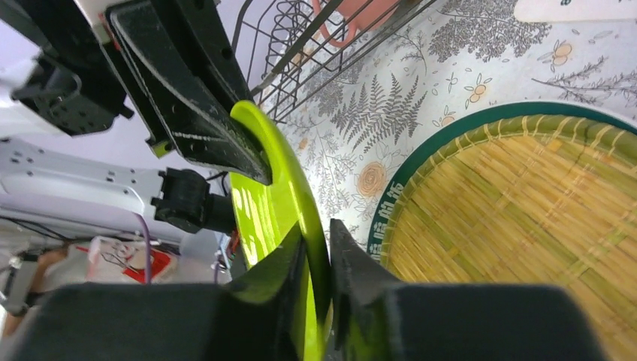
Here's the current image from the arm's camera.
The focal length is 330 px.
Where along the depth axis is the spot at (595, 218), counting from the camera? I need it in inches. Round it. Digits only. 6
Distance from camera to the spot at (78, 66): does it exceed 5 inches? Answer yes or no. yes
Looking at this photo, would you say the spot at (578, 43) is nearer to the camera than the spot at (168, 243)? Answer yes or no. yes
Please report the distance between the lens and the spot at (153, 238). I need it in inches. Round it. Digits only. 33
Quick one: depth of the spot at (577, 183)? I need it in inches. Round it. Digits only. 7
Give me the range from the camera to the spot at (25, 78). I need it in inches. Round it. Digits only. 12
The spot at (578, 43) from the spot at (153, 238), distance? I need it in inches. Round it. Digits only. 36
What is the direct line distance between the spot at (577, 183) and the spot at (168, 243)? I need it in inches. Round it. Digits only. 35
